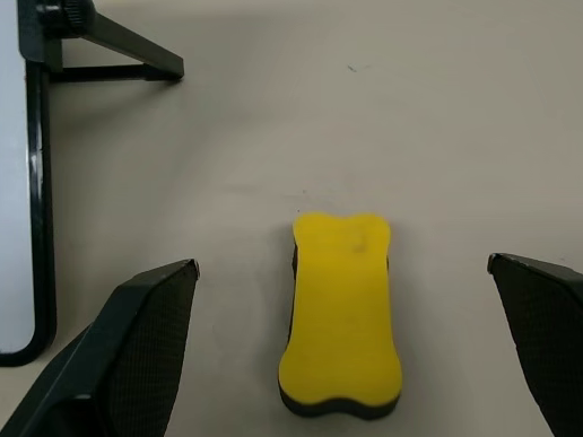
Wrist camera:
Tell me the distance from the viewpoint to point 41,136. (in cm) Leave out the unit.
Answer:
14.8
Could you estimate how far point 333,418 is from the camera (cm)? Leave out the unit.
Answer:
14.5
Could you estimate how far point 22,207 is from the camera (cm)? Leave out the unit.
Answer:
14.8
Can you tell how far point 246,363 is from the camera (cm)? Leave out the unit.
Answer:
15.8
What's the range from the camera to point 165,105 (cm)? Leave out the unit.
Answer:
19.9
